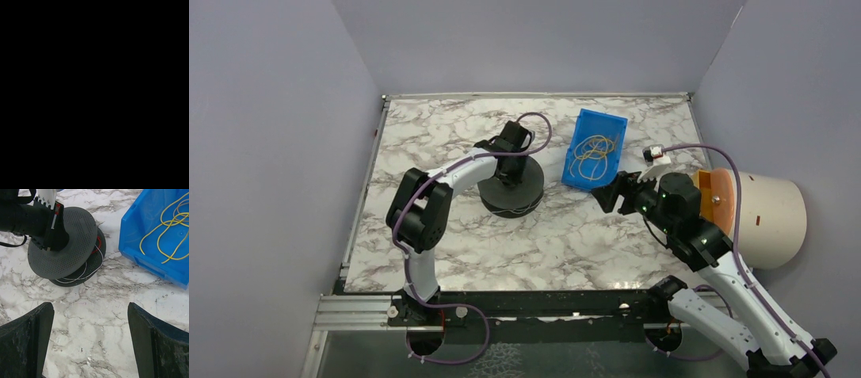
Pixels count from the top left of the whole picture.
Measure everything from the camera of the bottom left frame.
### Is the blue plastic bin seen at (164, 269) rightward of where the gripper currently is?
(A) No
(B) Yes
(B) Yes

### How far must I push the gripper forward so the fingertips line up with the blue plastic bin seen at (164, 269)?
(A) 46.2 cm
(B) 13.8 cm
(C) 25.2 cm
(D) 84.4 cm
(B) 13.8 cm

